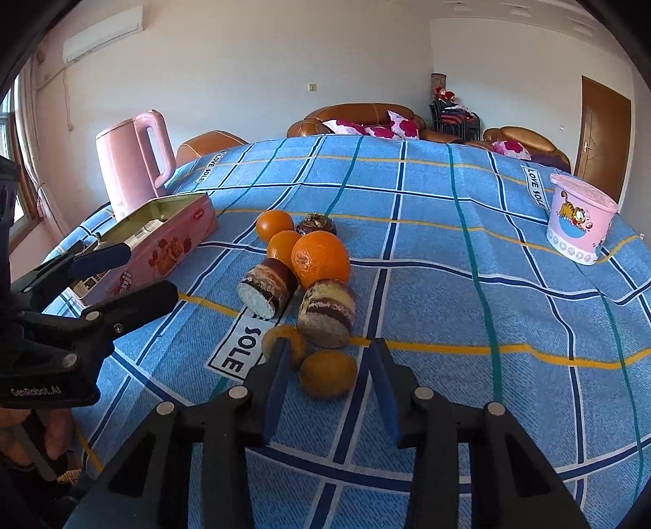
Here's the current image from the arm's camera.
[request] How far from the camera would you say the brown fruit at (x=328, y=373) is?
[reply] About 115 mm.
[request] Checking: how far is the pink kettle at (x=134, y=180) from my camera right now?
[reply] About 362 mm.
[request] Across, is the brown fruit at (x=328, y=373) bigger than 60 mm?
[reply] No.
